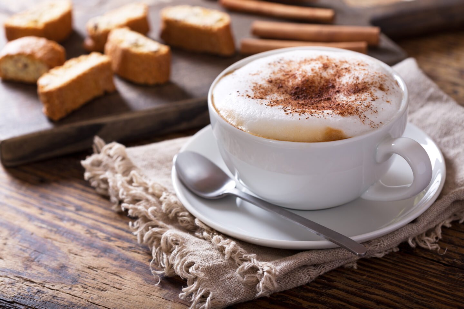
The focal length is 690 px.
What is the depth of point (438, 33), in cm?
58.2
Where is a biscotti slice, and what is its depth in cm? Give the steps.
Location: (75, 84)
Opposite edges: (43, 102), (110, 63)
Size in pixels = sqrt((110 - 43)**2 + (102 - 63)**2) = 78 px
Real size ~ 5.3 cm
Distance from the camera = focal length * real size / size in pixels = 690 * 5.3 / 78 = 46.9 cm
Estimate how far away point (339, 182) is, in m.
0.34
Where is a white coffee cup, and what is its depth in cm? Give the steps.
Location: (321, 160)
Opposite edges: (219, 148), (430, 167)
Size in pixels = sqrt((430 - 219)**2 + (167 - 148)**2) = 212 px
Real size ~ 10.3 cm
Distance from the camera = focal length * real size / size in pixels = 690 * 10.3 / 212 = 33.5 cm
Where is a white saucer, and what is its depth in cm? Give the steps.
Location: (335, 218)
Opposite edges: (187, 208), (437, 195)
Size in pixels = sqrt((437 - 187)**2 + (208 - 195)**2) = 250 px
Real size ~ 12.8 cm
Distance from the camera = focal length * real size / size in pixels = 690 * 12.8 / 250 = 35.3 cm
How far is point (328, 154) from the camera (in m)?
0.32
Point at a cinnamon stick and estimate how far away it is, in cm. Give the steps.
Location: (283, 44)
Opposite edges: (241, 45), (367, 45)
Size in pixels = 367 - 241 = 126 px
Real size ~ 9.7 cm
Distance from the camera = focal length * real size / size in pixels = 690 * 9.7 / 126 = 53.1 cm
